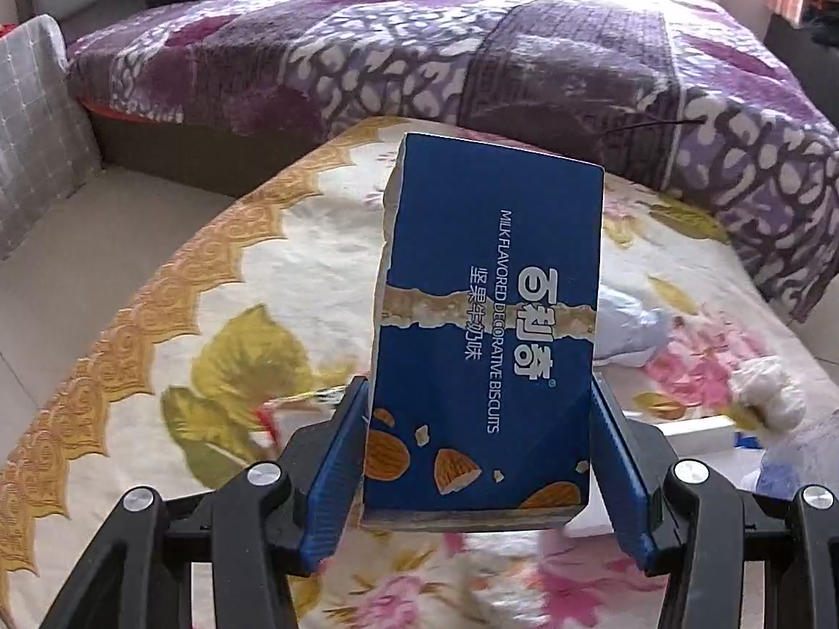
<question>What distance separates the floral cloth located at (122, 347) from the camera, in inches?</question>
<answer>Maybe 11 inches.</answer>
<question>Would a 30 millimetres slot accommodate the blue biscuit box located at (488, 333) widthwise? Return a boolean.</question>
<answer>False</answer>
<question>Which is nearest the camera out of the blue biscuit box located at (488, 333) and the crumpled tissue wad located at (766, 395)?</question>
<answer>Should be the blue biscuit box.</answer>
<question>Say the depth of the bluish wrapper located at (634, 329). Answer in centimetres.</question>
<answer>Roughly 28 centimetres from the viewpoint.</answer>
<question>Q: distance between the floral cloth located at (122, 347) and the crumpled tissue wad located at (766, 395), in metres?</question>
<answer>Roughly 0.49 metres.</answer>
